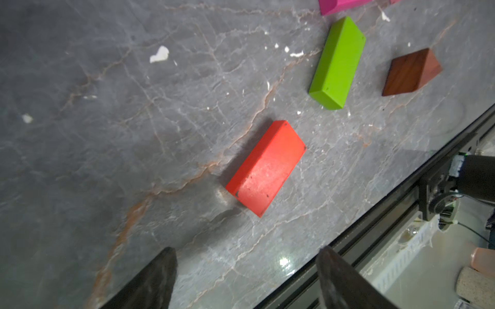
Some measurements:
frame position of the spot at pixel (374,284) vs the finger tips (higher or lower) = lower
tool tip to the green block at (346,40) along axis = 0.10 m
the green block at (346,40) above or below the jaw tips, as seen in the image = above
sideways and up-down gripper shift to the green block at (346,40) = 0.08 m to the right; 0.10 m up
